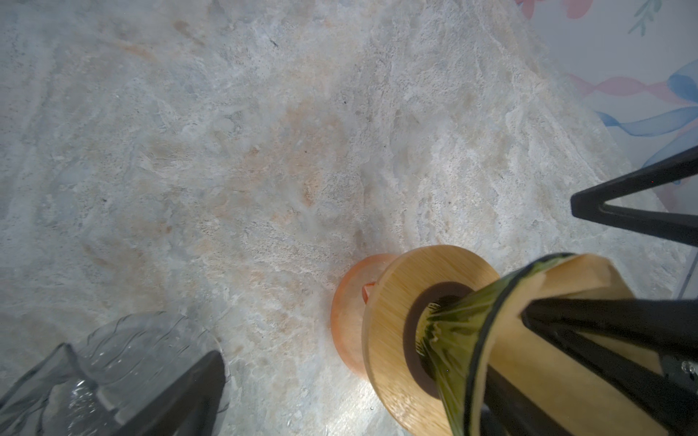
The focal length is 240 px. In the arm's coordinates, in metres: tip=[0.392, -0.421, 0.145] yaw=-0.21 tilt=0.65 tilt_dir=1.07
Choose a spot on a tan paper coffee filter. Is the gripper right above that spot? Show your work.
Tan paper coffee filter: at (589, 279)
Where the gripper would land: (310, 307)
Offset right in the picture ≈ 0.095 m
Offset up in the picture ≈ 0.029 m
Picture right, in the arm's axes = (cos(yaw), sin(yaw)) = (cos(-0.21), sin(-0.21)) = (0.978, -0.208)
Picture up, in the arm's axes = (-sin(yaw), cos(yaw)) = (0.208, 0.978)
Move = offset right × picture right + offset up × picture up = 0.095 × (0.978, -0.208) + 0.029 × (0.208, 0.978) = (0.099, 0.009) m
Target = tip + move = (0.392, -0.421) + (0.099, 0.009) = (0.491, -0.412) m
Distance to move = √(0.099² + 0.009²) = 0.099 m
Lined up (within 0.02 m)? 0.099 ≥ 0.02, so no
